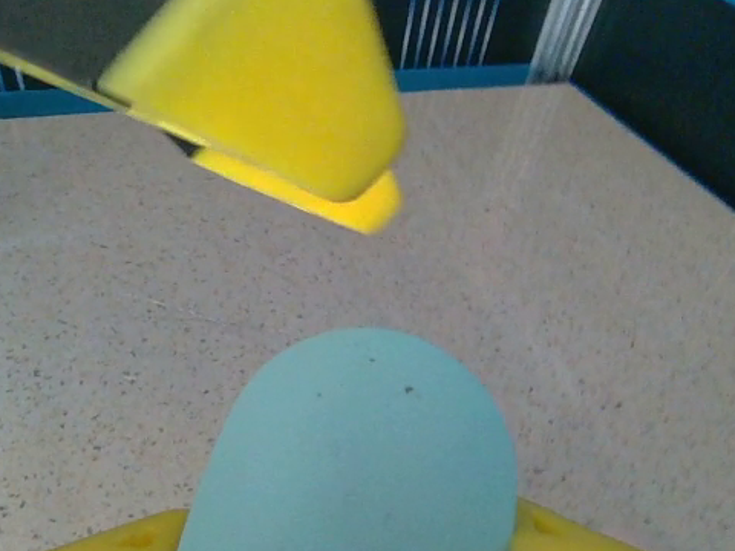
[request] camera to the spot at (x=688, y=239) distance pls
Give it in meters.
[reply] 0.55m
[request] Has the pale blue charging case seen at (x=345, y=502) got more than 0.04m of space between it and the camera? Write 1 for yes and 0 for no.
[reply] 1
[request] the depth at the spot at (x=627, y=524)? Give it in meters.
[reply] 0.33m
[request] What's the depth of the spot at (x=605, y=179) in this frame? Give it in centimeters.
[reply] 61cm
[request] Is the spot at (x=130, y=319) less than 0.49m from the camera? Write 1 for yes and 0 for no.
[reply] 1
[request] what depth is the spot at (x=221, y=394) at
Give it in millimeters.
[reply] 350mm
